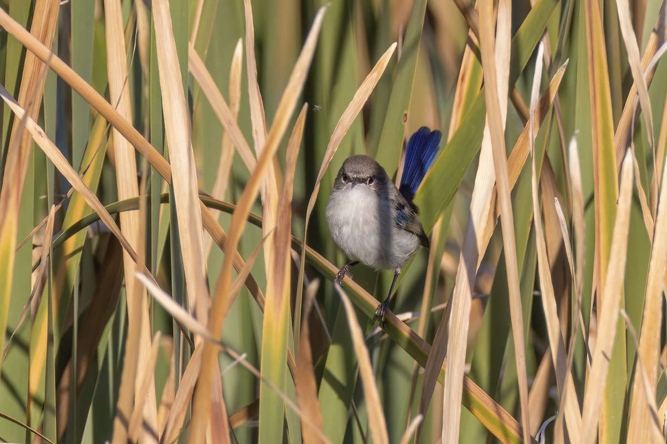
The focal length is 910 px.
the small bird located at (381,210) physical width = 0.051 m
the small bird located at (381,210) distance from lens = 0.448 m
